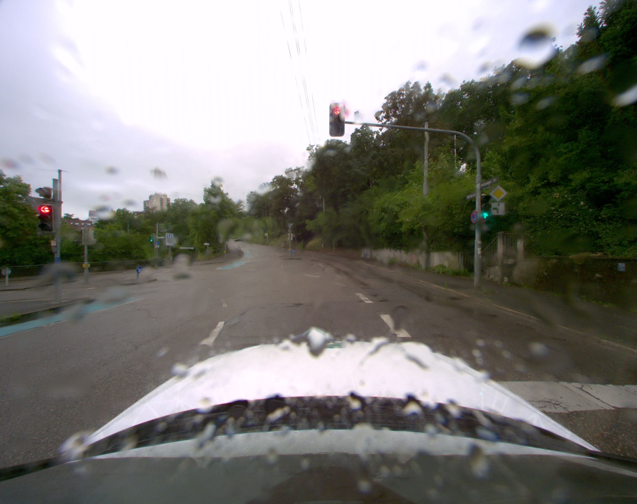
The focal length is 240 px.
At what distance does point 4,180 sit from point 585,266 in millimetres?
38624

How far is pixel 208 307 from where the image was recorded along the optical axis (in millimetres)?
6674

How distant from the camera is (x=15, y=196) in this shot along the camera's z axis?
20.7m

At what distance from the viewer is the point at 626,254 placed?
572cm

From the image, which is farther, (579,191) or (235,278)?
(235,278)

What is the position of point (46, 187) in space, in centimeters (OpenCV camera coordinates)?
(-868, -195, 748)

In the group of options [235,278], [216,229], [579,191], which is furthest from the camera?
[216,229]

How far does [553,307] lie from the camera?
5812 mm

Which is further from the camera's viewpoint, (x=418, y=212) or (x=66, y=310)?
(x=418, y=212)

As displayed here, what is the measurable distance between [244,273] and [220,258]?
17.9m

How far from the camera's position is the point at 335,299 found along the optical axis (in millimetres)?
7412

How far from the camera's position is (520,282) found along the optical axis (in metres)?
8.52

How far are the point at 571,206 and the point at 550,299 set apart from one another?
2.77m

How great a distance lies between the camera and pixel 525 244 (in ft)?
27.6

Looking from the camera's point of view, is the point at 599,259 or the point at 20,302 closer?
the point at 599,259

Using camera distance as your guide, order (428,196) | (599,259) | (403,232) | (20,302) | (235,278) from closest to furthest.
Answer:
1. (599,259)
2. (20,302)
3. (235,278)
4. (428,196)
5. (403,232)

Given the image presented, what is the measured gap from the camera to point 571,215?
6.85 m

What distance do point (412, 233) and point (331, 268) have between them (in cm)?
635

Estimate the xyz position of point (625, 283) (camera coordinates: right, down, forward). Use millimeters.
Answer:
(7131, 774, 5624)

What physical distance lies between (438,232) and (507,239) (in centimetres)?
409

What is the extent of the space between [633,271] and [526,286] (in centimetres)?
289

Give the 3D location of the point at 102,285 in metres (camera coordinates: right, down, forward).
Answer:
(-11.53, 1.78, 12.44)

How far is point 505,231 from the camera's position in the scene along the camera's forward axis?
367 inches
